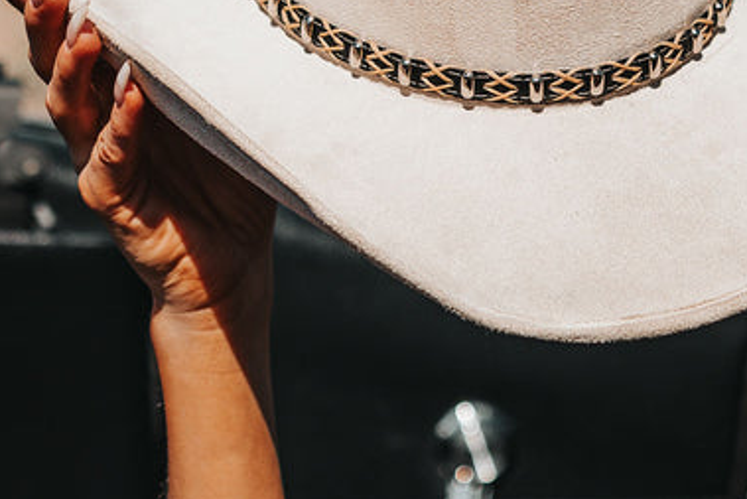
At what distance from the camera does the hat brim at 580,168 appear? 698 mm.
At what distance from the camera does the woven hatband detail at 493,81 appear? 703 mm.
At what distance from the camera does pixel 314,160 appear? 690 mm.
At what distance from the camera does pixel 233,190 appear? 779 mm.
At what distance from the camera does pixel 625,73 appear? 715 mm.
